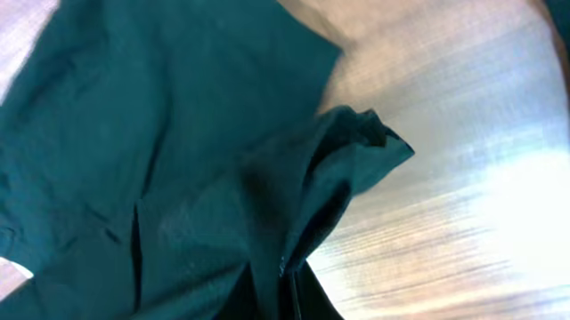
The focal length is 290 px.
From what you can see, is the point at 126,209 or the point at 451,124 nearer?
the point at 451,124

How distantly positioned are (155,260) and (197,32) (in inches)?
10.53

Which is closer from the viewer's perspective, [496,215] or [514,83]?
[514,83]

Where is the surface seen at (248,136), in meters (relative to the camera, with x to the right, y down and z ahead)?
(-0.036, -0.024, 0.305)

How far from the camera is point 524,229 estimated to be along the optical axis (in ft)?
0.888

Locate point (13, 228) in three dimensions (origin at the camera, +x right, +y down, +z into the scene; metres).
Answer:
(-0.373, 0.097, 0.398)

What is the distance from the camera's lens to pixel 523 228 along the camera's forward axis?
0.270 meters

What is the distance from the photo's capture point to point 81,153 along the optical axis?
0.349 meters

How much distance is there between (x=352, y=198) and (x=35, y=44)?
39.0 cm

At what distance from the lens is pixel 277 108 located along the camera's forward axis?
0.294 m

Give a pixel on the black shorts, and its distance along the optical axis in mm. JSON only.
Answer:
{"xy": [134, 133], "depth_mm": 329}

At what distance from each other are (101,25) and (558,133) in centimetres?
45.1

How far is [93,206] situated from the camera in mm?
367

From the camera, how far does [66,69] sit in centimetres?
32.7

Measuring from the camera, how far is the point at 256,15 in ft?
0.891

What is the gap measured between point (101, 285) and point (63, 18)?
1.077ft

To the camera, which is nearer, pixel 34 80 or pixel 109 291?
pixel 34 80

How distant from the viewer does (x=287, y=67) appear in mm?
281
